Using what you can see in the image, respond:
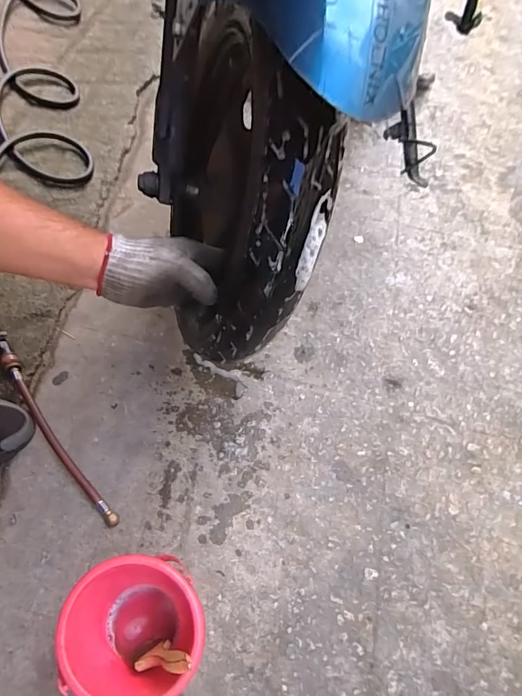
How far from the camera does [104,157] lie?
102.9 centimetres

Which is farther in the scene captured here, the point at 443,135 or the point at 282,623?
the point at 443,135

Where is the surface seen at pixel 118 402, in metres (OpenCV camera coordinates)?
(-0.245, 0.099, 0.645)

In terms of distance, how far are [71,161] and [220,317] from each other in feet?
2.468

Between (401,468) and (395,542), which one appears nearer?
(395,542)

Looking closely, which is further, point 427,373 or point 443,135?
point 443,135

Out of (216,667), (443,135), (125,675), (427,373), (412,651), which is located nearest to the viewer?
(125,675)

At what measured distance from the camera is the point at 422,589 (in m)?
0.523

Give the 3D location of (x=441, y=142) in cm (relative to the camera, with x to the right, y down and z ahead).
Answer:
(41.7, -45.4, 121.1)

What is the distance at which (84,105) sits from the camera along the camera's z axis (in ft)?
3.579

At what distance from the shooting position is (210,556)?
50.6 cm

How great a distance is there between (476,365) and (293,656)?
59.1 centimetres

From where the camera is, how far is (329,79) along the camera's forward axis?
29.8cm

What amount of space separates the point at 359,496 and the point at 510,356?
411mm

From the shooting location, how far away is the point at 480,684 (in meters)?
0.463

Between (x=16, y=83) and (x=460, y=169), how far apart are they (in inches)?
41.65

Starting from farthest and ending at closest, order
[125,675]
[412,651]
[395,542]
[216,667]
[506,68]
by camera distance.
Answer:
[506,68]
[395,542]
[412,651]
[216,667]
[125,675]

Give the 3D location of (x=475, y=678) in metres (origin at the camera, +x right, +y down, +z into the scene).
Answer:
(0.278, 0.431, 0.467)

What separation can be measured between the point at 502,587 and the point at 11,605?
27.06 inches

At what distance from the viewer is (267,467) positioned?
1.980 ft

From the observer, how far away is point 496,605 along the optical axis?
20.81 inches

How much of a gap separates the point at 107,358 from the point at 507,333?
73.8 centimetres

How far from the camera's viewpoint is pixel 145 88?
124.3 centimetres
